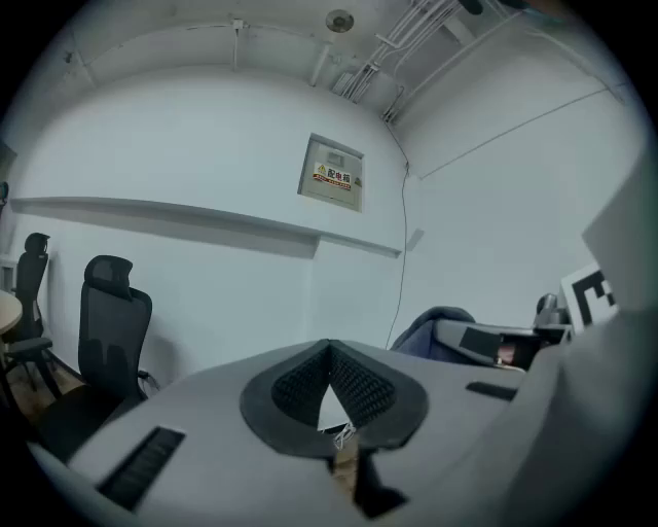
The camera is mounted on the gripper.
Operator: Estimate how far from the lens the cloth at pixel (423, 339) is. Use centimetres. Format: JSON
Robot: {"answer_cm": 14.2}
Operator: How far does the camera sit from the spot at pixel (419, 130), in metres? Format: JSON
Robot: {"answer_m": 1.114}
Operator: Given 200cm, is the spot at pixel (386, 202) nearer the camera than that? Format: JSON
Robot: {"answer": true}
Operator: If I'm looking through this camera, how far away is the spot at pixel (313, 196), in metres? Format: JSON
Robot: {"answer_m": 0.955}
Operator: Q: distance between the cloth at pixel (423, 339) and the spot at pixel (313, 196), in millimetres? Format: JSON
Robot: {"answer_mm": 986}
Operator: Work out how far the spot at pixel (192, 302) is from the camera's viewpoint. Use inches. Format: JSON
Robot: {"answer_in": 28.4}
